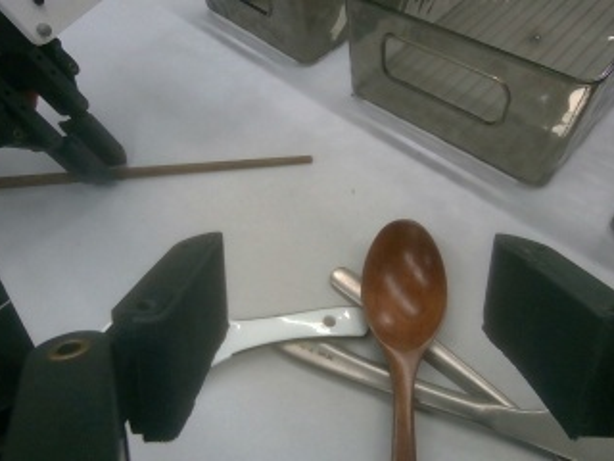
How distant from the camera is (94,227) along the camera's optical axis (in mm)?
278

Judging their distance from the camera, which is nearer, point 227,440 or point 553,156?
point 227,440

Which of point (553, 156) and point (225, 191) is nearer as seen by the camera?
point (553, 156)

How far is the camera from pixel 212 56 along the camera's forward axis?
362 mm

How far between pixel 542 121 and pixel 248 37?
26.3 cm

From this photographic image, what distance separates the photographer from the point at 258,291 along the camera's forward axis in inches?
9.20

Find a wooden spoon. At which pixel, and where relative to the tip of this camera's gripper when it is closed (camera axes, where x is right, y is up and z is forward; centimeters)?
[403, 279], offset (3.4, -1.7, 8.5)

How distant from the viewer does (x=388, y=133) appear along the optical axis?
28.3 centimetres

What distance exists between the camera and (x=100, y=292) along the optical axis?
0.819 ft

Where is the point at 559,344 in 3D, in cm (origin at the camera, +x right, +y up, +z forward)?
(4.7, -2.1, 7.6)

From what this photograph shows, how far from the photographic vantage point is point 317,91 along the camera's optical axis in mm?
318

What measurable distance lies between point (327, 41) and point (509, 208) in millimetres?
193

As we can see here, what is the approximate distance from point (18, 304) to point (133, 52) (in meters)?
0.244

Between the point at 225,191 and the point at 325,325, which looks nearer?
the point at 325,325

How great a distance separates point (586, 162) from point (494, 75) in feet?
0.308

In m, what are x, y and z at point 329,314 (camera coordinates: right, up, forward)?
(0.011, -0.041, 0.207)

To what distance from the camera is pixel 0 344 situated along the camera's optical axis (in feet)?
1.018

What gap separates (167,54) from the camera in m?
0.374
